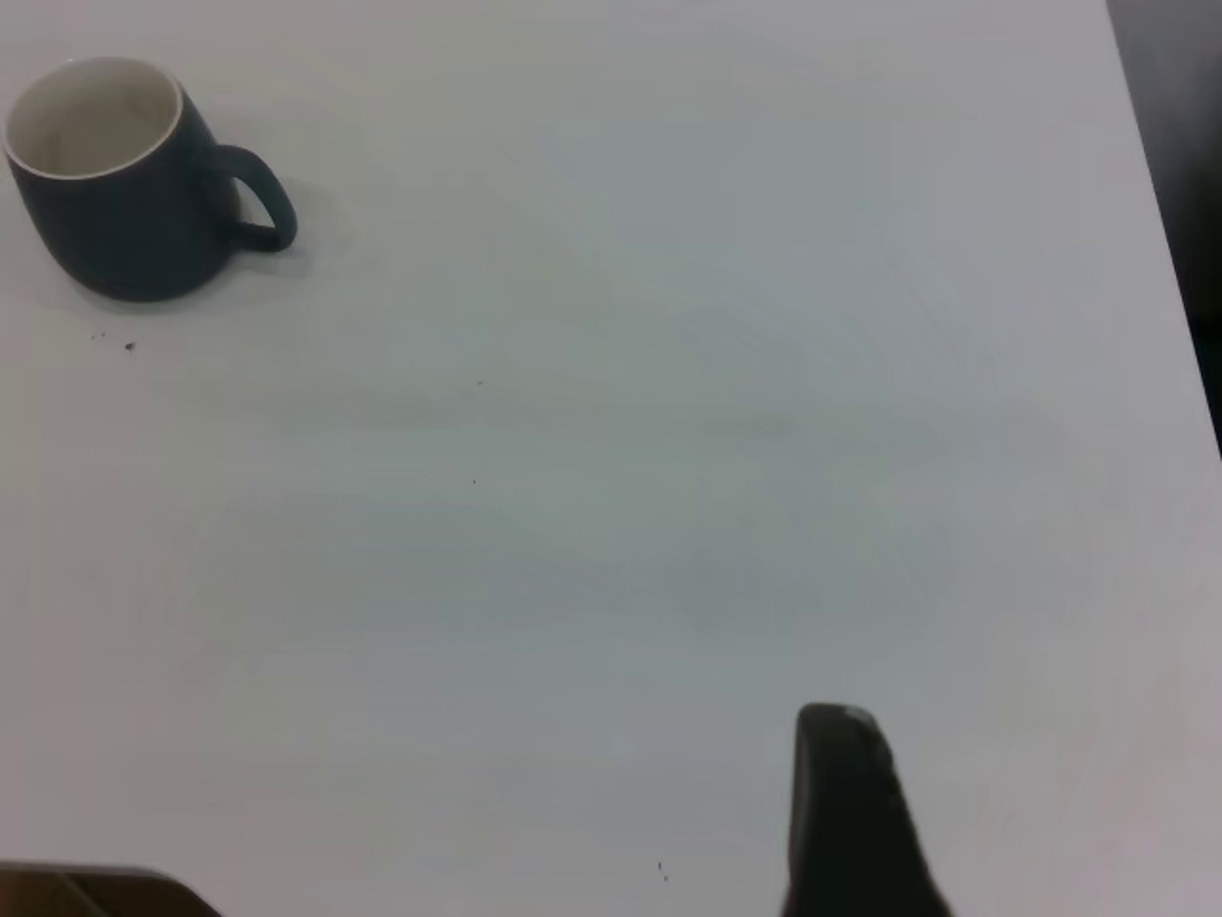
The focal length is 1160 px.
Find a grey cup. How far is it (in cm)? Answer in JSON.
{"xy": [121, 201], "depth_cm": 52.9}
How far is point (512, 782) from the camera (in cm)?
46.4
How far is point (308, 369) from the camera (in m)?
0.57
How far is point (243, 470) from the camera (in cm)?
53.9
